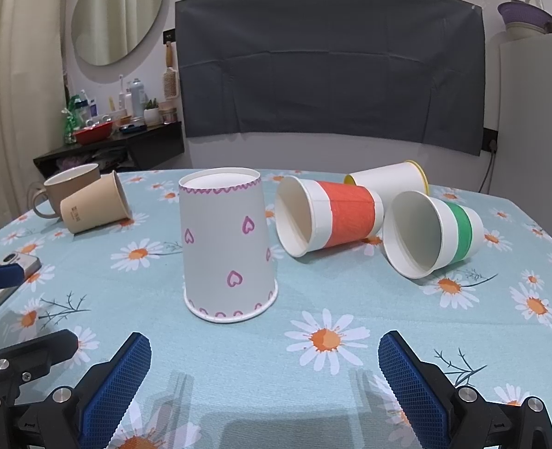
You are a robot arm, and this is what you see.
<question>Say which is more distant from the camera: the spot at pixel (x=410, y=98) or the orange-banded cup at (x=329, y=221).</question>
<answer>The spot at pixel (x=410, y=98).</answer>
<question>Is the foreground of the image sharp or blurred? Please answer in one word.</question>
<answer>Sharp</answer>
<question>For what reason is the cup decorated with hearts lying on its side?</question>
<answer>The cup decorated with hearts is not lying on its side; it is standing upside down on the table.</answer>
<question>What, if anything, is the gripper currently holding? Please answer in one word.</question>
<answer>Nothing</answer>
<question>Give me the range from the camera to the yellow-rimmed cup at (x=391, y=177).</question>
<answer>0.309 metres.</answer>
